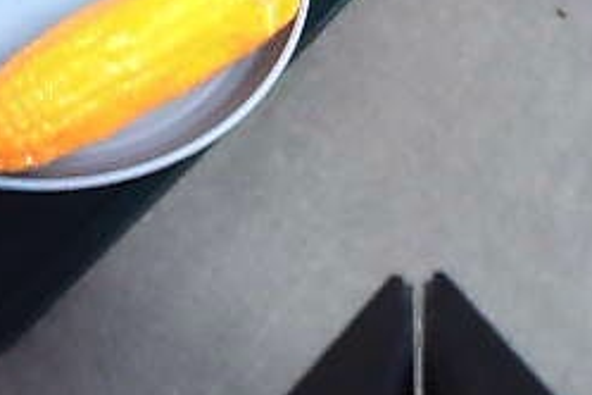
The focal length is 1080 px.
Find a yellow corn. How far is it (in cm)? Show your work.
Pixel: (150, 41)
Opposite edges: (93, 4), (152, 107)
Size in pixels = sqrt((152 - 93)**2 + (107 - 4)**2) = 119 px
Real size ~ 4.5 cm
Depth = focal length * real size / size in pixels = 1080 * 4.5 / 119 = 40.8 cm
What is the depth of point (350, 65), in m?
0.462
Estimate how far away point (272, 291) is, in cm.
40.4
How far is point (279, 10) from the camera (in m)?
0.425
